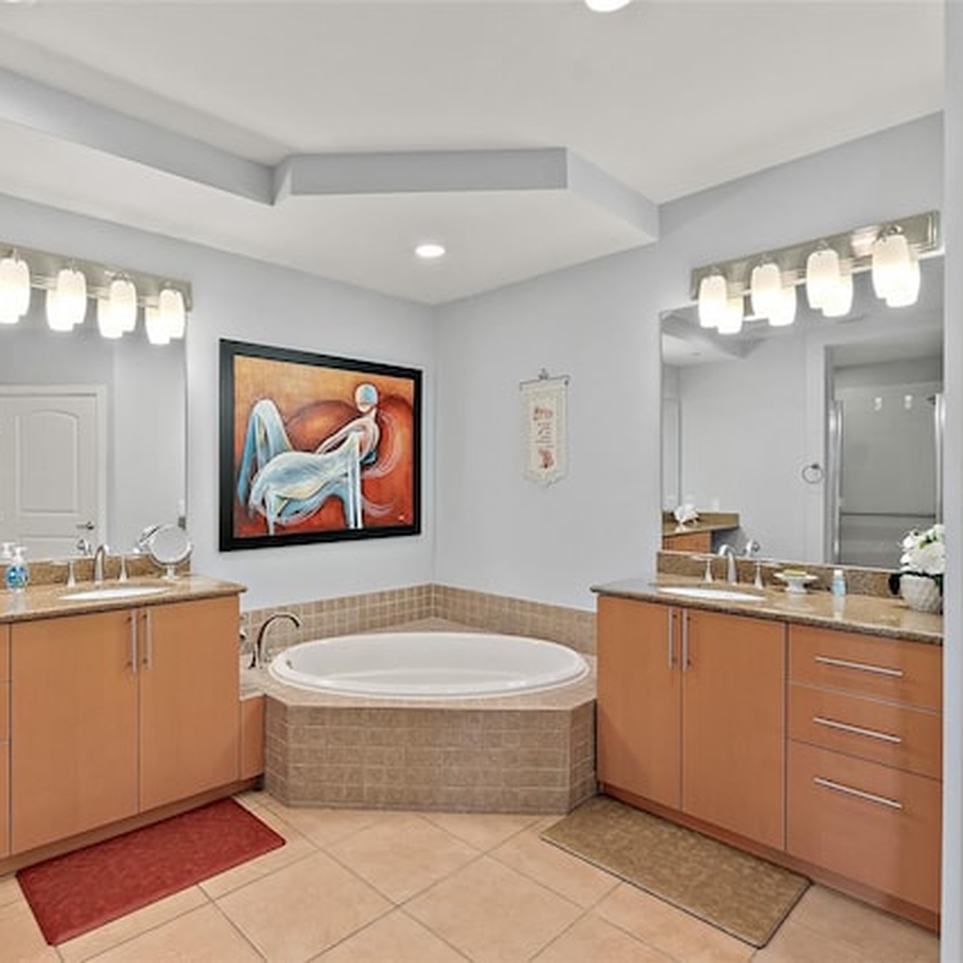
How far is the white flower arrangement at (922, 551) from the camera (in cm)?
219.1
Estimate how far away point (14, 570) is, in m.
2.595
